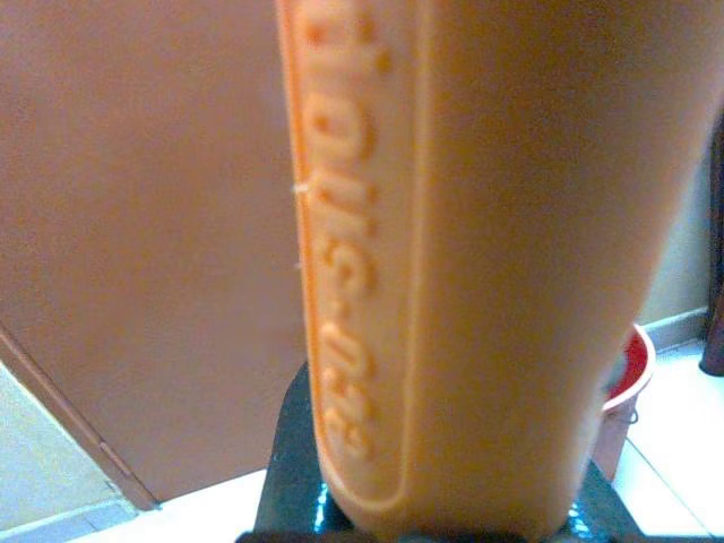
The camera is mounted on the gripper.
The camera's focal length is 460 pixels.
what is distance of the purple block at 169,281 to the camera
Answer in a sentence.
This photo doesn't show any purple block.
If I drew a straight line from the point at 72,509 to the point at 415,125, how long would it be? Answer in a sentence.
I'd say 121.7 cm.
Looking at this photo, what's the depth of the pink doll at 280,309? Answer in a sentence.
No pink doll in view, so I can't say.
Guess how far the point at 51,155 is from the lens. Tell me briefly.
62.4 cm or so.
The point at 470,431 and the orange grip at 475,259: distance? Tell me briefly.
Roughly 2.4 cm in a straight line.
